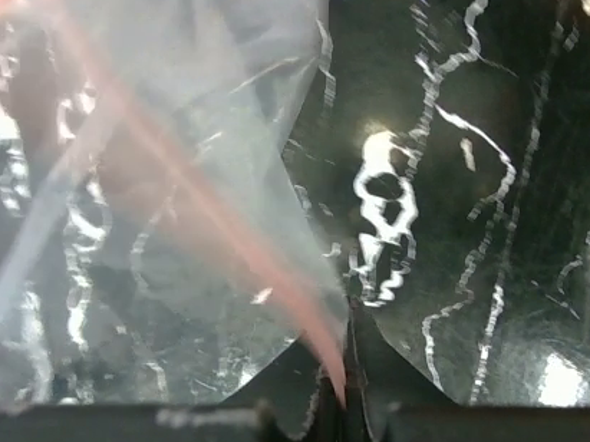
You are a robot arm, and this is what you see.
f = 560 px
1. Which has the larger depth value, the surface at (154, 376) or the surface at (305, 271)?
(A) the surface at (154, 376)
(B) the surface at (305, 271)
A
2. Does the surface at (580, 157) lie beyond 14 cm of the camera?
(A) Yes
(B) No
A
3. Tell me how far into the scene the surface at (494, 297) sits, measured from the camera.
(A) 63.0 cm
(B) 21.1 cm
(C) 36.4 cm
B
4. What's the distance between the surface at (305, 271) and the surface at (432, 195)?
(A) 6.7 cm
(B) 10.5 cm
A
